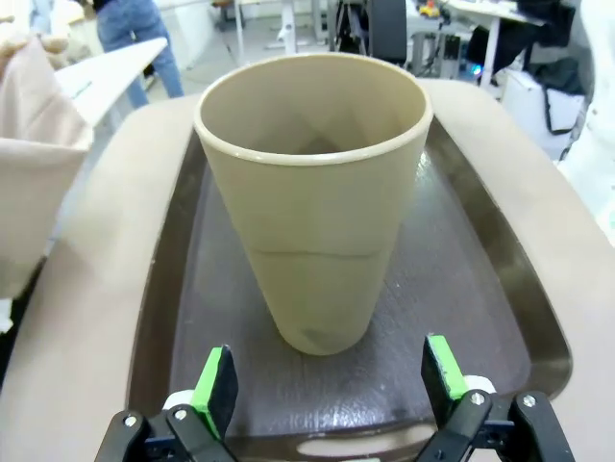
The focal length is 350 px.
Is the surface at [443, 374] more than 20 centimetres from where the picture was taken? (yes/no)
No
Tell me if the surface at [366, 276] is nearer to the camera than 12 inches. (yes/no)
Yes
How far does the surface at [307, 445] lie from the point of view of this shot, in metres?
Around 0.178 metres.
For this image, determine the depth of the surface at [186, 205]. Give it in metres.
About 0.312 metres from the camera.
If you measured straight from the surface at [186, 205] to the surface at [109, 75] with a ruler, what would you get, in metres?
Around 0.709 metres.
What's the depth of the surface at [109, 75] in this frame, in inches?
I'd estimate 29.3 inches.
